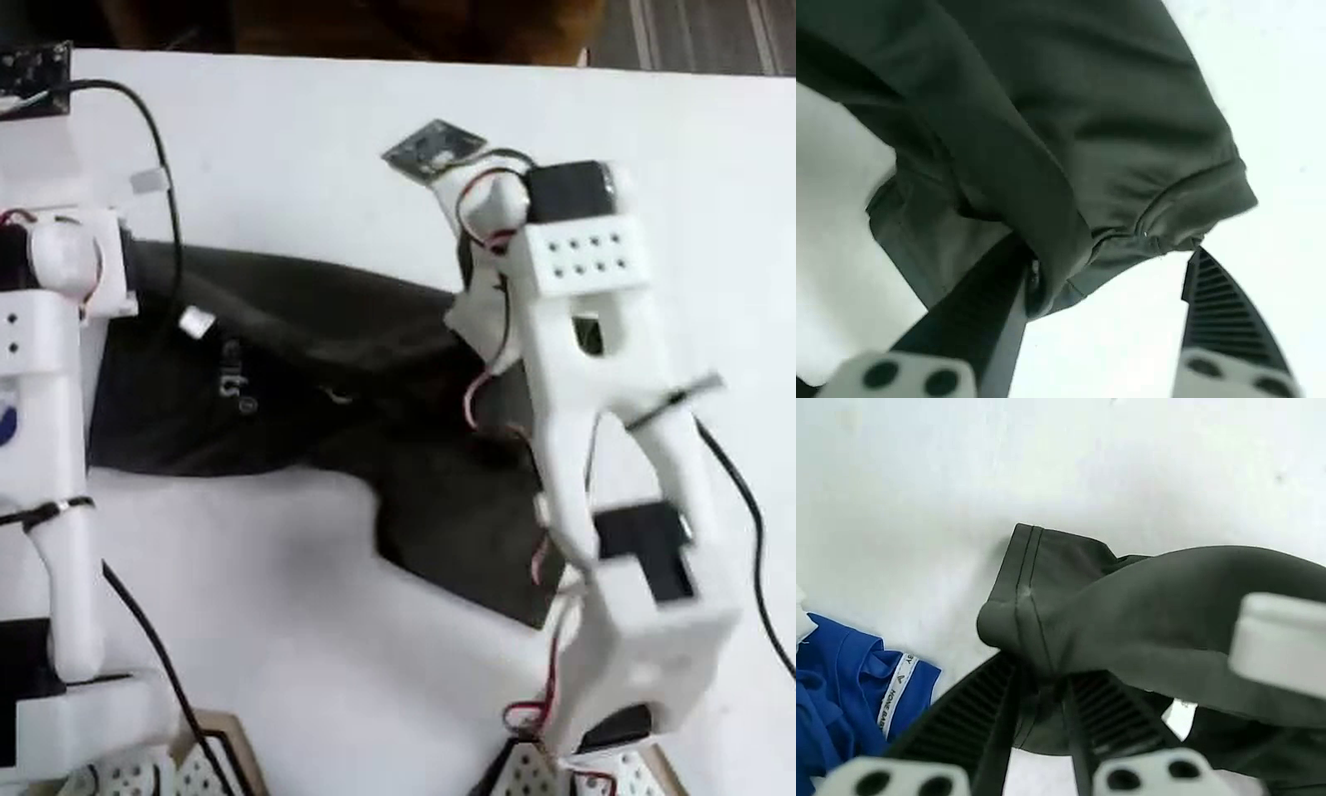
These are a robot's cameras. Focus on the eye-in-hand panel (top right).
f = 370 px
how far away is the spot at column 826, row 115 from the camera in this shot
roughly 0.196 m
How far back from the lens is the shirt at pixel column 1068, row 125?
roughly 0.188 m
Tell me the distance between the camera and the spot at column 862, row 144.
roughly 0.202 m
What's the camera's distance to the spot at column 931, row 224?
roughly 0.211 m
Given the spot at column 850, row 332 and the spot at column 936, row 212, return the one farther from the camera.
the spot at column 850, row 332
